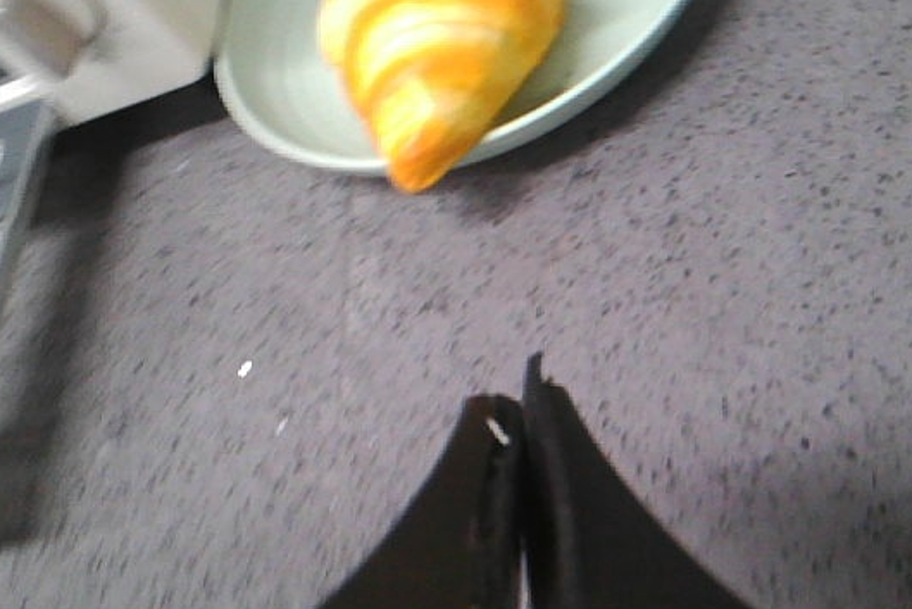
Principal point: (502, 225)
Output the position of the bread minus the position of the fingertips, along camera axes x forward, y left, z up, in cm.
(12.8, 2.0, 9.5)
